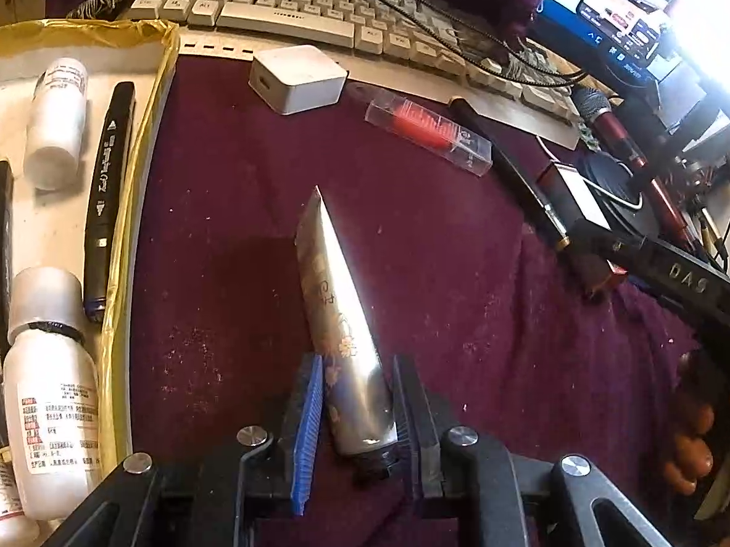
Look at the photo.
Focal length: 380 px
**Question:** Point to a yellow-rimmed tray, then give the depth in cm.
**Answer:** <129, 245>, 11.6 cm

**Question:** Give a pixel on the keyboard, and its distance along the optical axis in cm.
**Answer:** <290, 4>, 24.1 cm

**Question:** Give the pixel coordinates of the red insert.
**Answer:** <425, 131>

